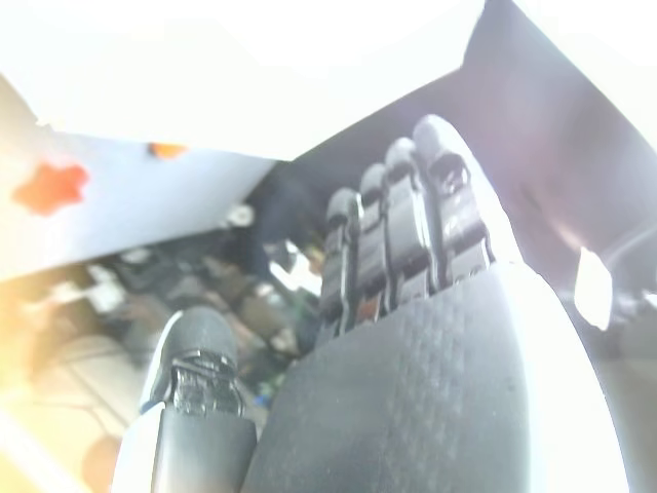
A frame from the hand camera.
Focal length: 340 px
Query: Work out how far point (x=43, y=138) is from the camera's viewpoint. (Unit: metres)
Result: 0.282 m.
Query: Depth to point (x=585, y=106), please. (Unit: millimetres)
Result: 361 mm.
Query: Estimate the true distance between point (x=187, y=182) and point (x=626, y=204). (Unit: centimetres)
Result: 58.9 cm.
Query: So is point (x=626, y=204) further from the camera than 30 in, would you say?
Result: No.
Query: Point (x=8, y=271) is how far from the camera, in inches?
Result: 14.8 in.
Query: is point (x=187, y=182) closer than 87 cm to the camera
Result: Yes.
